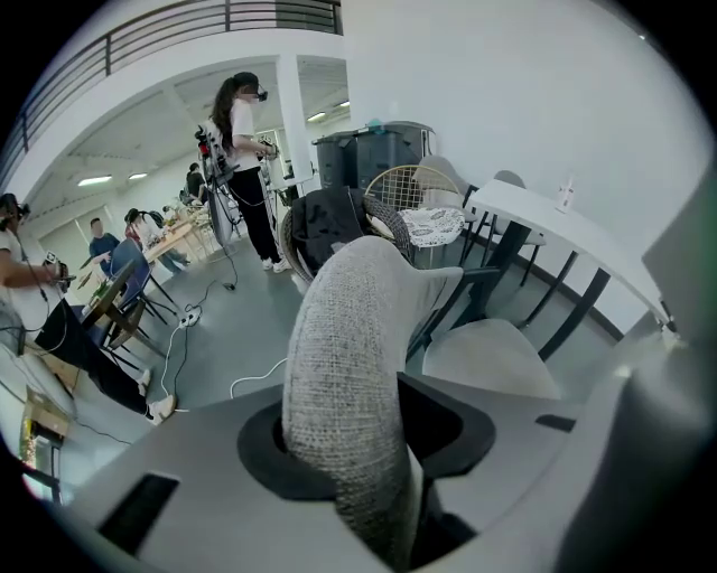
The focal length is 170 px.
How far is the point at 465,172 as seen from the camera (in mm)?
1247

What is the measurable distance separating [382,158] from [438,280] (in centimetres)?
135.5

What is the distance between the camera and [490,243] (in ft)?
3.325

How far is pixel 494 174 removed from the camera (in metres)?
1.056

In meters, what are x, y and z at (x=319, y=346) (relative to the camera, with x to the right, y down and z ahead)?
(-0.019, 0.026, 0.073)

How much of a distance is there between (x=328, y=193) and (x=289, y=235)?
277 mm

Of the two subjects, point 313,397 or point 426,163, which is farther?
point 426,163

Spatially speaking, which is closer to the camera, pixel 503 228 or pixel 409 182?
pixel 503 228

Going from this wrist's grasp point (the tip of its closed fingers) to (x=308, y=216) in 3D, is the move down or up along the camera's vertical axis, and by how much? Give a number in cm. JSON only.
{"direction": "up", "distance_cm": 33.5}

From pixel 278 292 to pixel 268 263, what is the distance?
0.386m

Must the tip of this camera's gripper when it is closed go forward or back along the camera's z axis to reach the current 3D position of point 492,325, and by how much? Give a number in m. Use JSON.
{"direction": "forward", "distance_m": 0.323}

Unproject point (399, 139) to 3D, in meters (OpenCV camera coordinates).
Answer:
(0.284, -1.147, 1.021)

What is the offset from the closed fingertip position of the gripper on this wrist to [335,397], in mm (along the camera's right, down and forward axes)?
(-19, -7, -47)

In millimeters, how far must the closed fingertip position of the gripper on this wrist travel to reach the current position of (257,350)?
1042

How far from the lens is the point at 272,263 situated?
1414 mm

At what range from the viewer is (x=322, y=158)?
1.739 metres

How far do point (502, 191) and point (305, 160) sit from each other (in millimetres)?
2592

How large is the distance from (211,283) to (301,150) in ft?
6.980

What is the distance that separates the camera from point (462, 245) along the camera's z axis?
159.6 cm

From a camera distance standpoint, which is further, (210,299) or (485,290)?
(210,299)

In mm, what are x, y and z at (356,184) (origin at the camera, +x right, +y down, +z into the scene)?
(-61, -1190, 1726)

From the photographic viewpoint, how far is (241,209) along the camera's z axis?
3.188 ft

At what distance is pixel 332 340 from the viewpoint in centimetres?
7.5

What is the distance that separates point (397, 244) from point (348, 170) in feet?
4.841

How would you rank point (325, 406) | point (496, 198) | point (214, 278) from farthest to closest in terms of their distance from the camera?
point (214, 278), point (496, 198), point (325, 406)

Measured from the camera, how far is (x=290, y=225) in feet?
1.810

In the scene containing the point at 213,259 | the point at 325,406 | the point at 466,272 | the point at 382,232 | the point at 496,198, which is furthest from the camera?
the point at 213,259
